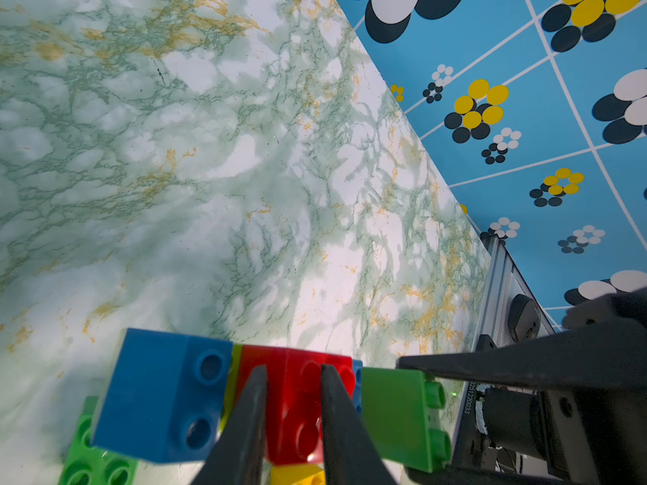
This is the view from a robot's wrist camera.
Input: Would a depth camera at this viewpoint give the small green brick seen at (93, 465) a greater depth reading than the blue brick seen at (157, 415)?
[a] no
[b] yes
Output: [b]
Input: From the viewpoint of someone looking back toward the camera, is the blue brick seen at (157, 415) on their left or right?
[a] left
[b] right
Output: [b]
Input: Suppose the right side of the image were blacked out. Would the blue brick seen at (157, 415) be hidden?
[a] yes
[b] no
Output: [b]
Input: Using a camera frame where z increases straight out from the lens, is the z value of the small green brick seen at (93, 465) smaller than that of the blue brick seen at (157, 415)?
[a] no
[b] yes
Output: [a]
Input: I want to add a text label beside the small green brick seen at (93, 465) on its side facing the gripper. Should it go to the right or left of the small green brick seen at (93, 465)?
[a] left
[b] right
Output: [b]
